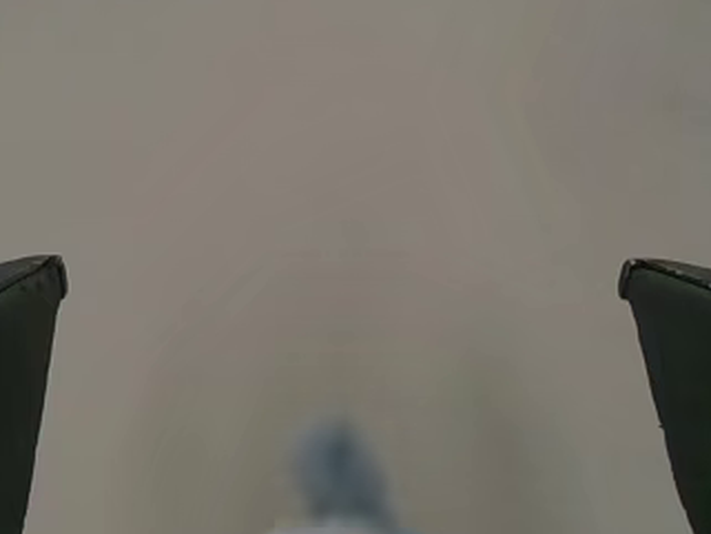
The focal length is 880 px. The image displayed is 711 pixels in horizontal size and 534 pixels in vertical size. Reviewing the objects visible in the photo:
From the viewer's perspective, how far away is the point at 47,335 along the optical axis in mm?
96

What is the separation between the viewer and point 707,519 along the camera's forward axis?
91 mm

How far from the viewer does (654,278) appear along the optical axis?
0.103 metres

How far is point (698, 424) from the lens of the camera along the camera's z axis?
9.2cm

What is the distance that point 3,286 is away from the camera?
0.082 meters
